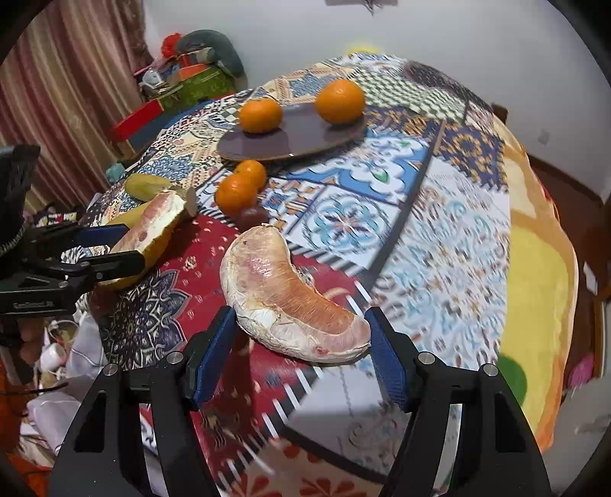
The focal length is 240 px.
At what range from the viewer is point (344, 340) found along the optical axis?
10.3 centimetres

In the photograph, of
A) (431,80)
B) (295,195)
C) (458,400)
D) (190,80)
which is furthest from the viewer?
(190,80)

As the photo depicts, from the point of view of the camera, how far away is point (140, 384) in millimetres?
59

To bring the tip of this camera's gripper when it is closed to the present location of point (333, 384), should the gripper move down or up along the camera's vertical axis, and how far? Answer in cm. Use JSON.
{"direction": "down", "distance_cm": 2.7}

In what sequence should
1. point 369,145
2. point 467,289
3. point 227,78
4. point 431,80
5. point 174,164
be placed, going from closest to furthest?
1. point 467,289
2. point 369,145
3. point 174,164
4. point 431,80
5. point 227,78

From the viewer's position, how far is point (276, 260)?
13.5 cm

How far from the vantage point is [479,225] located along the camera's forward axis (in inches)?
6.30

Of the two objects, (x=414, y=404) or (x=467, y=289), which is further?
(x=467, y=289)

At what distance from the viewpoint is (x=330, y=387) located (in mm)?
102

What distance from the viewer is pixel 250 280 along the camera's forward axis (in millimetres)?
126

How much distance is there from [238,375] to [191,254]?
0.348 ft

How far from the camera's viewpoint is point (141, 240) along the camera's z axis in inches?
6.24

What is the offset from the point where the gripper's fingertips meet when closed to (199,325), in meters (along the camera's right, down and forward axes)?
(-0.061, 0.007, 0.001)

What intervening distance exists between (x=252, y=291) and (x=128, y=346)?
0.117 meters

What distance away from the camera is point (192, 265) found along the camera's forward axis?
0.167 m

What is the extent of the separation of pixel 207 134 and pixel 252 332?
0.349 meters

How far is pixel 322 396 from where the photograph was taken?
0.326 ft

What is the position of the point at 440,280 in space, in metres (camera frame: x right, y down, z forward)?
(0.092, 0.017, 0.133)

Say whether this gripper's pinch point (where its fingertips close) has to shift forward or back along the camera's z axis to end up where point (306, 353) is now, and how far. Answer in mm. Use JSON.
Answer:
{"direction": "back", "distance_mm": 26}

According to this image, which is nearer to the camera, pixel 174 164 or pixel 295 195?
pixel 295 195

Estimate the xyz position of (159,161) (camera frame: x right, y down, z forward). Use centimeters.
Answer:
(-21.9, -14.7, 30.8)

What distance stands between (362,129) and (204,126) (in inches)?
10.80

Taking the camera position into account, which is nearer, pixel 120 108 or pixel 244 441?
pixel 244 441

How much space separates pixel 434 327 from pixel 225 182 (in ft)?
0.618

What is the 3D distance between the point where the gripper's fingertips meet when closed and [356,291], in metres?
0.036

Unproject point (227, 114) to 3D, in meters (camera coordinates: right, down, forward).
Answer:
(-0.128, -0.251, 0.360)

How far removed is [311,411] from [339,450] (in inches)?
1.02
